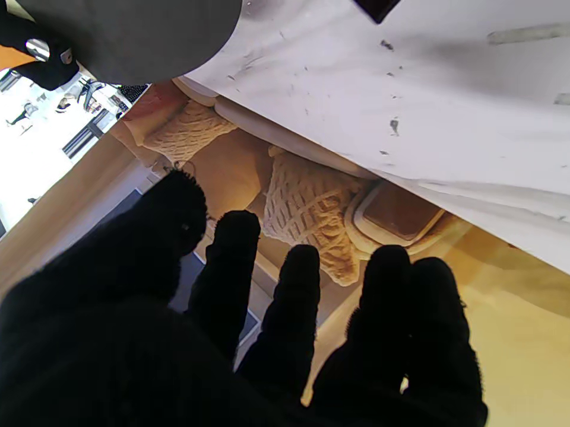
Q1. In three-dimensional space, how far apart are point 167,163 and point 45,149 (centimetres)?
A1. The estimated distance from point 45,149 to point 167,163 is 351.4 centimetres.

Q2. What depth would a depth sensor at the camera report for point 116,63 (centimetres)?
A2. The distance from the camera to point 116,63 comes out to 24.6 centimetres.

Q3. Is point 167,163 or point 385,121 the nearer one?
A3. Comparing point 167,163 and point 385,121, the smaller distance from the camera belongs to point 385,121.

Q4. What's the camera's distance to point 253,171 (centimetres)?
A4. The z-distance from the camera to point 253,171 is 65.4 centimetres.

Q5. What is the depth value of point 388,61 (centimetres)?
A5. The image puts point 388,61 at a depth of 28.4 centimetres.

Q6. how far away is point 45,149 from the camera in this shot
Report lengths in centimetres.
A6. The estimated depth of point 45,149 from the camera is 329.0 centimetres.

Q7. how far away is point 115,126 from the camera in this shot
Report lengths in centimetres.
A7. Seen from the camera, point 115,126 lies at a depth of 86.6 centimetres.

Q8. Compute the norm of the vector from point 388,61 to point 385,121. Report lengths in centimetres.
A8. Measured point to point, point 388,61 and point 385,121 are 7.6 centimetres apart.

